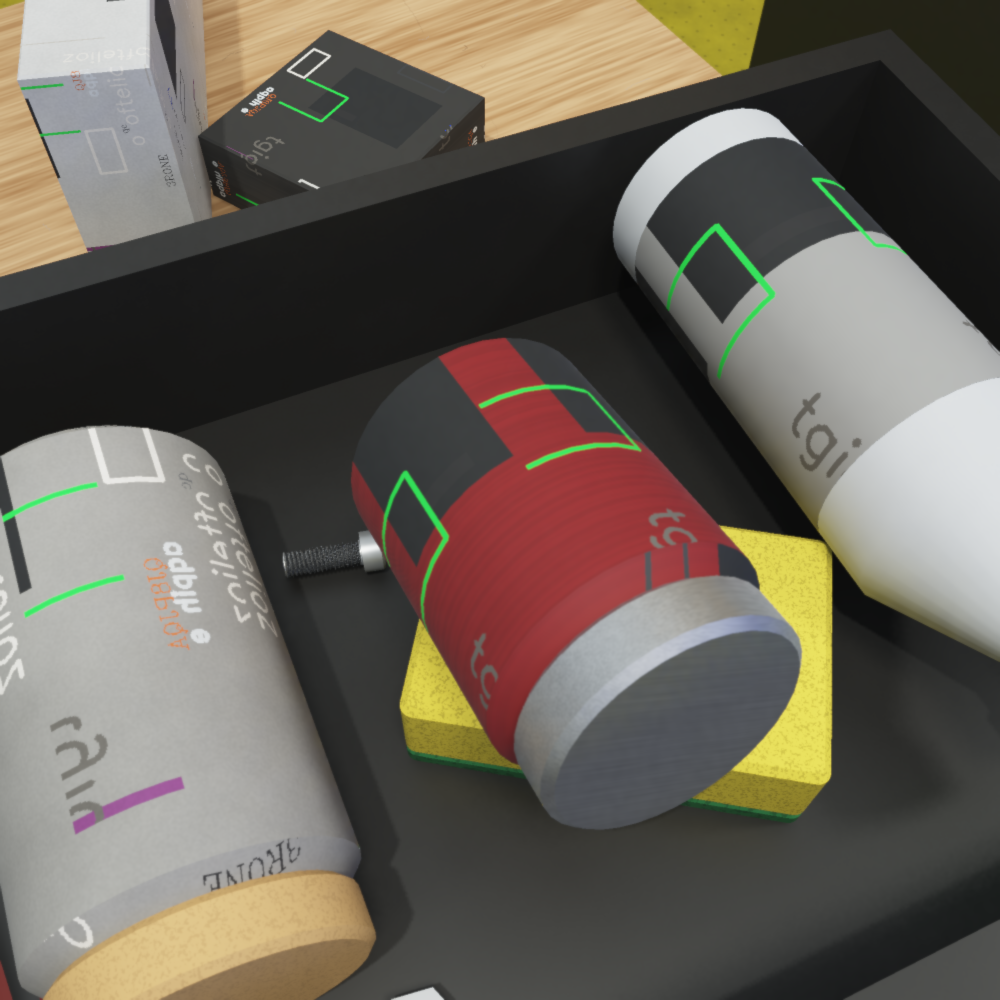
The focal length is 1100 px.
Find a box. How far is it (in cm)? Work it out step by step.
Position in the image: (335, 123)
Opposite edges: (200, 143), (438, 77)
Span in the image = sqrt((438 - 200)^2 + (143 - 77)^2) = 247 px
Actual span: about 9.4 cm
Depth = focal length * actual span / span in the image = 1100 * 9.4 / 247 = 41.9 cm
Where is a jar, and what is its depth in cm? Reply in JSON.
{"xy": [571, 584], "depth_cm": 20.6}
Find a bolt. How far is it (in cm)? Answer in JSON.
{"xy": [336, 557], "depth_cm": 32.8}
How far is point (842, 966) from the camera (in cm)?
27.7
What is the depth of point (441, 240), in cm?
34.3
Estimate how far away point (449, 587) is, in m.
0.226
